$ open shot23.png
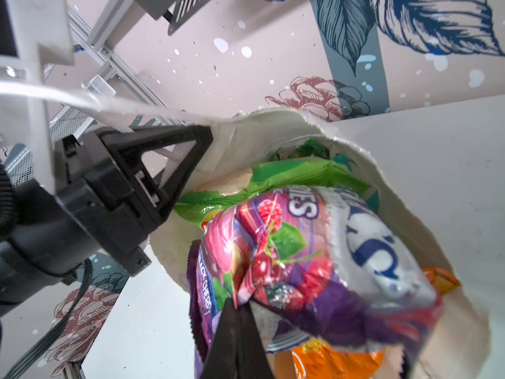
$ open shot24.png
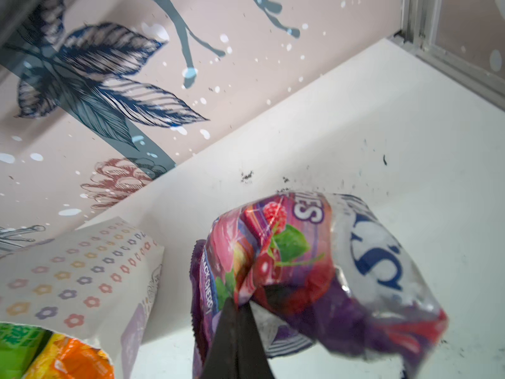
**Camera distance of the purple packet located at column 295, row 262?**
Approx. 8.3 cm.

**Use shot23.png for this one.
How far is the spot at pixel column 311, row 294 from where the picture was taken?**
Approx. 7.9 cm.

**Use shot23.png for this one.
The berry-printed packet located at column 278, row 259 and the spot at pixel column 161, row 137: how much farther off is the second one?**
Approx. 6.0 cm.

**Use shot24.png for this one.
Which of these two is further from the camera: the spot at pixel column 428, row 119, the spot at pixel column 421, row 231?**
The spot at pixel column 428, row 119.

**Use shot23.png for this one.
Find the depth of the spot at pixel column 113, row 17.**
Approx. 44.0 cm.

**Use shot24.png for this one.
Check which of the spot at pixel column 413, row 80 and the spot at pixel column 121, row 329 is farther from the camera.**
The spot at pixel column 413, row 80.

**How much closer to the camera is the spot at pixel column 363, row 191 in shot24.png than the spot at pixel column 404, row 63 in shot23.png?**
7.1 cm.

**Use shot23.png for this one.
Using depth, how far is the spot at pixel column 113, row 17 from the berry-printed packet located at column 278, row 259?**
Approx. 61.0 cm.

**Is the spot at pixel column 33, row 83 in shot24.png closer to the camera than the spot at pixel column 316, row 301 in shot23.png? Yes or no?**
No.

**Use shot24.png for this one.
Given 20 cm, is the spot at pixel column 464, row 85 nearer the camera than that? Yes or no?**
No.

